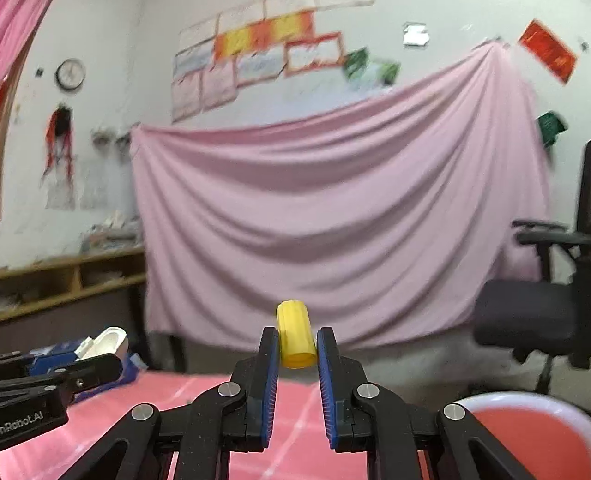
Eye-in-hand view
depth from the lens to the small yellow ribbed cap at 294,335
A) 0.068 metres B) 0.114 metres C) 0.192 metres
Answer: B
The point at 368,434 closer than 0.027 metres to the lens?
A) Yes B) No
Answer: B
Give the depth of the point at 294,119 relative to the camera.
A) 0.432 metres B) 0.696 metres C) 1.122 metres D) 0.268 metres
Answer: C
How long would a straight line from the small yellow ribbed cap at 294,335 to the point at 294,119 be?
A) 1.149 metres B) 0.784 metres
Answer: A
